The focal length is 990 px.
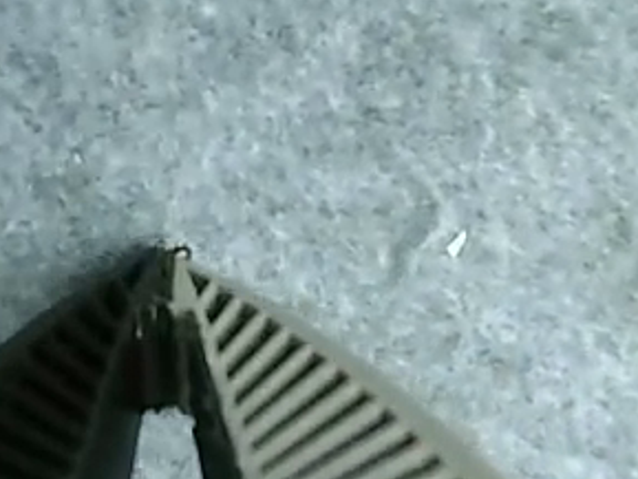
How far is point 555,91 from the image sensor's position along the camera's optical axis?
11.8cm

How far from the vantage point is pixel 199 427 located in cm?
11.0

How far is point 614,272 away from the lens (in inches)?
5.05

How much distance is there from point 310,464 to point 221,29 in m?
0.05

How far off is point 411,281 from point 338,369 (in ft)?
0.08

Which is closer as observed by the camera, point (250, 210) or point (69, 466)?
point (69, 466)

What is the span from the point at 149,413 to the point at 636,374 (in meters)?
0.06

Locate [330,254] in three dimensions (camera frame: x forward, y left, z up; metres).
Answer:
(0.124, -0.001, -0.002)

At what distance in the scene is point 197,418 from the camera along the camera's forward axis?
0.11 m

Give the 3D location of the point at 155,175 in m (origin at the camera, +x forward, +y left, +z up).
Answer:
(0.117, 0.019, 0.008)

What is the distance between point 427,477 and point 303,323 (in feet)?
0.08

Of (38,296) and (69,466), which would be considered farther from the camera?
(38,296)

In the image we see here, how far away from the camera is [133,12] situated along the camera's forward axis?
0.358ft

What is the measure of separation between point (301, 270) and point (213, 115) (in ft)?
0.07

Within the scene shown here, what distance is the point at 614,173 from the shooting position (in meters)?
0.12

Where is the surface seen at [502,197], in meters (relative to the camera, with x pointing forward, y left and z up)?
(0.122, -0.022, 0.005)

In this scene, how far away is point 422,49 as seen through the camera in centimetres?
11.4

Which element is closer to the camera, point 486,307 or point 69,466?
point 69,466

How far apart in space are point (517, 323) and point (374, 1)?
4.5cm

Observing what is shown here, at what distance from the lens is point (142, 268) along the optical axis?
0.391 ft

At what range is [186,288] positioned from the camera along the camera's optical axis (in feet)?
0.38
